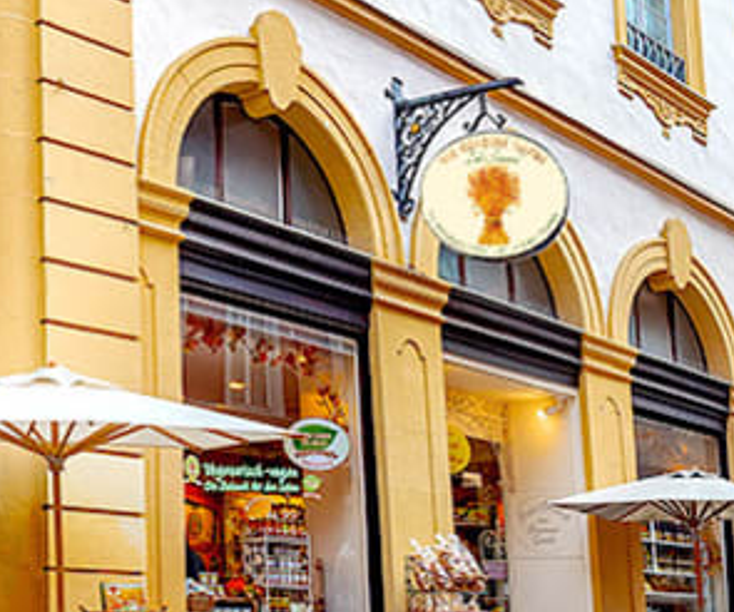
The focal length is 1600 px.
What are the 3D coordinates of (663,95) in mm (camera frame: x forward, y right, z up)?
(15579, 2861, 2033)

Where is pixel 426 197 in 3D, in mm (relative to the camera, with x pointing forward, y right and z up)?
(11101, 412, 749)

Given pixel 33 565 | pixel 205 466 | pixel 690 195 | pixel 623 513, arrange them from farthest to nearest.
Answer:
1. pixel 690 195
2. pixel 623 513
3. pixel 205 466
4. pixel 33 565

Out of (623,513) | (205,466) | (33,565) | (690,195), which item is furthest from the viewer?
(690,195)

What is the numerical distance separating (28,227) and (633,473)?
7.21 metres

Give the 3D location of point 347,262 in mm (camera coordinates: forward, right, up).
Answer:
(11078, -139, 301)

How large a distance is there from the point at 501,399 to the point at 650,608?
2.47 m

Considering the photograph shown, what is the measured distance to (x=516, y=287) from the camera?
1344 centimetres

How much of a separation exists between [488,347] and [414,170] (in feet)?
5.67

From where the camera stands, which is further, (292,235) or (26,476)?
(292,235)

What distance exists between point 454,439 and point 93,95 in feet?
16.7

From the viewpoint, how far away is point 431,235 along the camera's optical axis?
11.9 m

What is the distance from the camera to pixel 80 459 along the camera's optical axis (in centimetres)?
865

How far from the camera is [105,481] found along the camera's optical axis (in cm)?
874

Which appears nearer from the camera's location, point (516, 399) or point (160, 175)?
point (160, 175)

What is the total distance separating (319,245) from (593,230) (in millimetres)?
4019

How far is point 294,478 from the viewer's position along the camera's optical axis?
1097cm

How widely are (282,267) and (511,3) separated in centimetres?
400

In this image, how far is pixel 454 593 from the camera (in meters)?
10.9

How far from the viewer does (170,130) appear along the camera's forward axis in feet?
32.0

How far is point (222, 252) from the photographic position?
10070 millimetres

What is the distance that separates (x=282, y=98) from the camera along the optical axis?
10.6m

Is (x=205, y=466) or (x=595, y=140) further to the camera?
(x=595, y=140)
